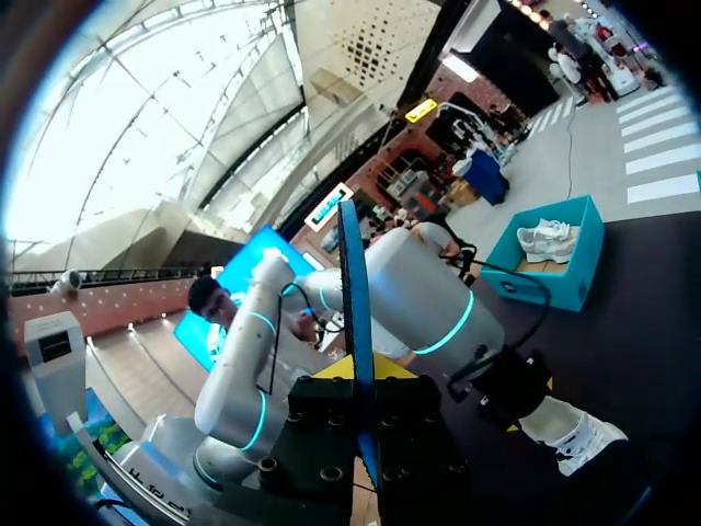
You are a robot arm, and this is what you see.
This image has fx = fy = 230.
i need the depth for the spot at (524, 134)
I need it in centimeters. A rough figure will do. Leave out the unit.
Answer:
386
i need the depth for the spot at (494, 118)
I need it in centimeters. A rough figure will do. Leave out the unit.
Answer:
432
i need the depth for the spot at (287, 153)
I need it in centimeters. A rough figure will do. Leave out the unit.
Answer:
569
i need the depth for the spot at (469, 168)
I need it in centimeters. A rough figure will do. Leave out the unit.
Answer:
303
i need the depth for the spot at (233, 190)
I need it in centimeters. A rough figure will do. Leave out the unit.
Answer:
507
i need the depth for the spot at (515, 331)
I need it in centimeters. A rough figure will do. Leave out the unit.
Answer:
56
